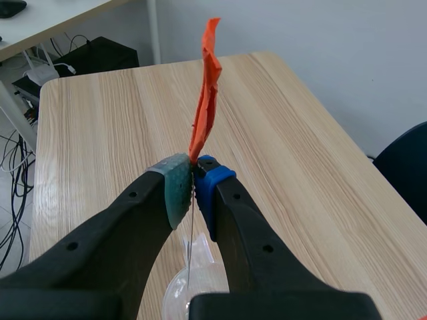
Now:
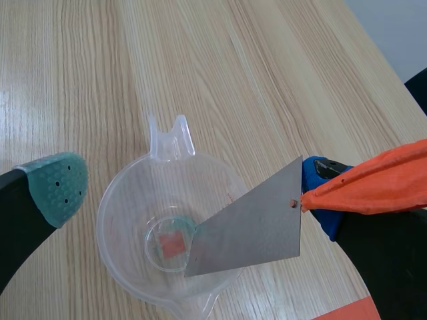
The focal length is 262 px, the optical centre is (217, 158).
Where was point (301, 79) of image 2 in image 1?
[288, 174]
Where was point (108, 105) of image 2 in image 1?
hidden
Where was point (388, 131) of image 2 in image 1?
[362, 206]
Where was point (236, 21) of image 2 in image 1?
[234, 134]
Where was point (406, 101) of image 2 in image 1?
[375, 177]
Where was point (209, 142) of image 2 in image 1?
hidden
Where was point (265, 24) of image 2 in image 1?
[257, 132]
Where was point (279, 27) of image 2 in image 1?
[267, 133]
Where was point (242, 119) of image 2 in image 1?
hidden
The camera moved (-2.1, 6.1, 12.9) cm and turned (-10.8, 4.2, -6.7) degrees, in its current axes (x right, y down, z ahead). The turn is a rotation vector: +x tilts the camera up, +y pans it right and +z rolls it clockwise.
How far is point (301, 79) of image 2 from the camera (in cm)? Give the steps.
Same point in image 1: (288, 174)
Lens distortion: small
With the camera's turn undone = (288, 174) rotated by (10.8, -4.2, 6.7) degrees = (269, 132)
Disparity in y = 132 - 79 = 53 px
Pixels from centre = 132 - 158 = -26 px
Depth = (focal length * move down - pixels from centre * move ahead) / disparity = (262 * 6.1 - (-26) * 12.9) / 53 = (1598.2 - (-335.4)) / 53 = 1933.6 / 53 = 36.5 cm
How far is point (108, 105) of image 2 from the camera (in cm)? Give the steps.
Same point in image 1: hidden, so can't triangulate
Depth by eye: about 28.5 cm
